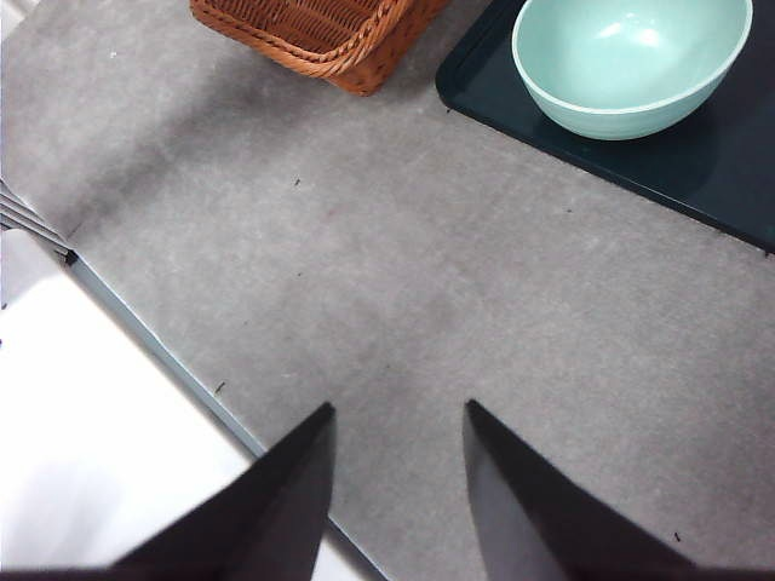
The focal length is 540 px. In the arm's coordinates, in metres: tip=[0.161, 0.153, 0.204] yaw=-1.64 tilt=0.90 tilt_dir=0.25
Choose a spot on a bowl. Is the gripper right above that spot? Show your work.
Bowl: at (630, 62)
Spot straight below the gripper: (527, 502)
Gap right in the image: about 0.092 m
Gap up in the image: about 0.256 m
Image right, in the arm's axes = (cos(yaw), sin(yaw)) = (cos(-1.64), sin(-1.64)) = (-0.069, -0.998)
Image up, in the arm's axes = (-sin(yaw), cos(yaw)) = (0.998, -0.069)
Move = gap right * image right + gap up * image up = 0.092 * (-0.069, -0.998) + 0.256 * (0.998, -0.069) = (0.249, -0.109) m
Goal = tip + move = (0.161, 0.153) + (0.249, -0.109) = (0.410, 0.044) m
Length of the move = sqrt(0.249^2 + (-0.109)^2) = 0.272 m
Lined up (within 0.02 m)? 0.272 >= 0.02, so no
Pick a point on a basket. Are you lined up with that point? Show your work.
Basket: at (327, 30)
Spot straight below the gripper: (527, 502)
Gap right in the image: about -0.121 m
Gap up in the image: about 0.360 m
Image right, in the arm's axes = (cos(yaw), sin(yaw)) = (cos(-1.64), sin(-1.64)) = (-0.069, -0.998)
Image up, in the arm's axes = (-sin(yaw), cos(yaw)) = (0.998, -0.069)
Move = gap right * image right + gap up * image up = -0.121 * (-0.069, -0.998) + 0.360 * (0.998, -0.069) = (0.368, 0.096) m
Goal = tip + move = (0.161, 0.153) + (0.368, 0.096) = (0.529, 0.249) m
Length of the move = sqrt(0.368^2 + 0.096^2) = 0.380 m
Lined up (within 0.02 m)? 0.380 >= 0.02, so no
